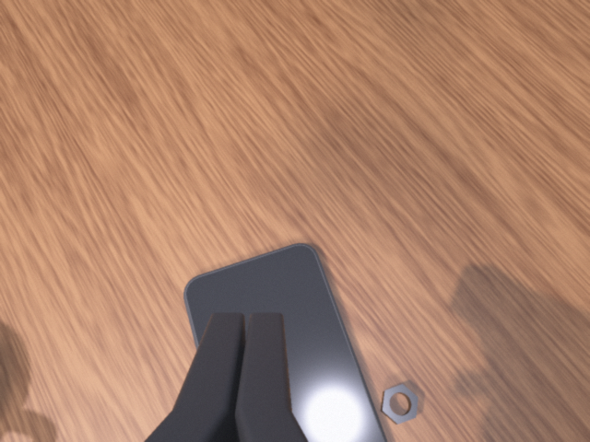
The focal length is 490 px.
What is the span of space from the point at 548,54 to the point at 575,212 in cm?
11.1

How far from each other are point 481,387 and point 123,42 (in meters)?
0.308

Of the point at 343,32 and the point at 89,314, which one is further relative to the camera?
the point at 343,32

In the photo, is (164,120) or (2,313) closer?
(2,313)

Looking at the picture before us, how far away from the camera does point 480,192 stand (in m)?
0.286

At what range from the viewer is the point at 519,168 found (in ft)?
0.953

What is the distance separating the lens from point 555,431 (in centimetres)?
23.7

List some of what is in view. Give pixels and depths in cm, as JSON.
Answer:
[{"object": "phone", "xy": [310, 334], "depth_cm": 25.1}, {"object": "nut", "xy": [410, 401], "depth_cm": 23.7}]

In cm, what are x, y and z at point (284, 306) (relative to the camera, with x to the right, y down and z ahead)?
(-0.5, 4.4, 25.7)

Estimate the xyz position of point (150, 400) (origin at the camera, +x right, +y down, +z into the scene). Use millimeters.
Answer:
(-73, 90, 249)

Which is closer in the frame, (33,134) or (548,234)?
(548,234)

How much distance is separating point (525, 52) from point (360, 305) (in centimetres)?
20.2

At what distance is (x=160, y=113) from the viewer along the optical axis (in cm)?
31.5

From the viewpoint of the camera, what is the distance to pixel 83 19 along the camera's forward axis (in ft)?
1.138

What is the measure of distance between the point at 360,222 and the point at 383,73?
0.106 meters

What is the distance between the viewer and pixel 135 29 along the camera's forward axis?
0.342 metres

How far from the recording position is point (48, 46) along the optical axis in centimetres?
33.9

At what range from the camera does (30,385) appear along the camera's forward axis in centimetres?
25.4
